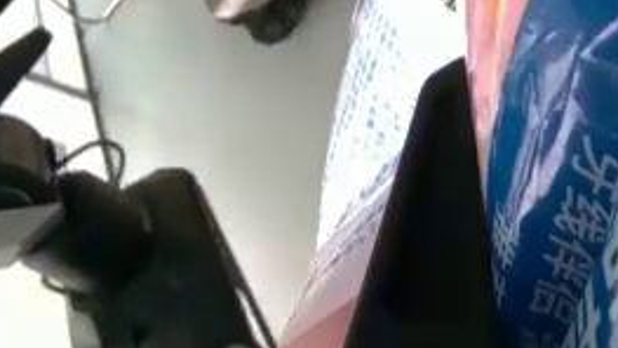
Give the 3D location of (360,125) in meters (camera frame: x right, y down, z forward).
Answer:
(0.011, -0.010, 0.151)

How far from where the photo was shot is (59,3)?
3540 mm

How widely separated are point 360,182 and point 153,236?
0.525 metres

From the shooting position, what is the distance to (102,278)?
0.638 meters

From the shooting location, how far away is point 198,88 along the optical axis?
2580 millimetres

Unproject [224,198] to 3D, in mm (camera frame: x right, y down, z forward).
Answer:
(-230, 67, 2264)

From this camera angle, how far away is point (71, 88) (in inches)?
123.29

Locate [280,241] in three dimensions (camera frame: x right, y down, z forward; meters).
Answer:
(-0.064, 0.170, 2.034)

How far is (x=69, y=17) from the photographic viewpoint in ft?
11.518

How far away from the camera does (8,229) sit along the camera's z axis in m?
0.582

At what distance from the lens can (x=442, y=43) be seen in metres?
0.126

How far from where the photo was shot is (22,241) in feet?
1.950

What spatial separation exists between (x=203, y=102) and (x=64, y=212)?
1941 mm

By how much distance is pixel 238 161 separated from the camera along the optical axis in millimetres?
2282

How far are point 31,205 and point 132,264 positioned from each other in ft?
0.308
